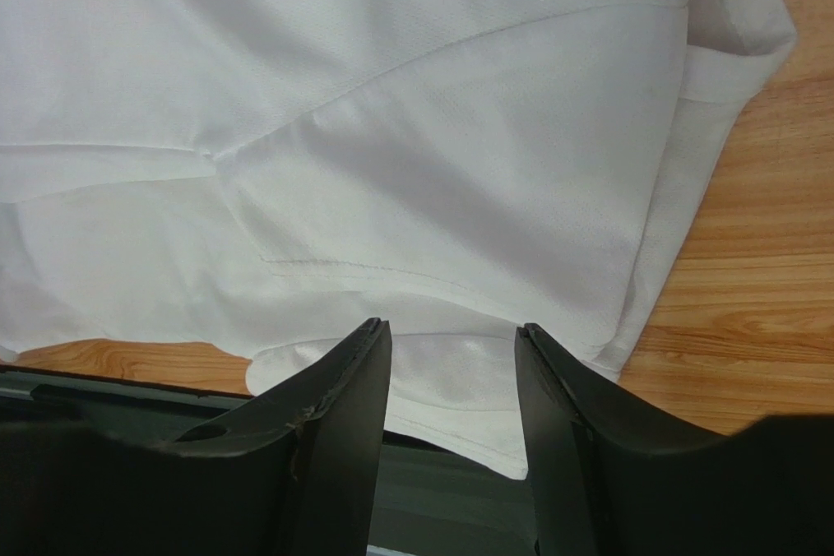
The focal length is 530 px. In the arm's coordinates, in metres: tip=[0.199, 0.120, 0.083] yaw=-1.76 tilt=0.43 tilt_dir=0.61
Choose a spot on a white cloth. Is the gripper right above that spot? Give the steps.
White cloth: pixel (258, 158)
Spot straight below the gripper: (509, 214)
Error right in the picture ≈ -0.108 m
Error up in the picture ≈ 0.013 m
Picture right, in the arm's axes = (cos(yaw), sin(yaw)) = (cos(-1.76), sin(-1.76)) = (-0.188, -0.982)
Picture up, in the arm's axes = (-sin(yaw), cos(yaw)) = (0.982, -0.188)
Move = error right · picture right + error up · picture up = -0.108 · (-0.188, -0.982) + 0.013 · (0.982, -0.188) = (0.033, 0.104) m
Goal = tip + move = (0.199, 0.120) + (0.033, 0.104) = (0.232, 0.224) m
Distance to move = √(0.033² + 0.104²) = 0.109 m
Lined up (within 0.02 m)? 0.109 ≥ 0.02, so no
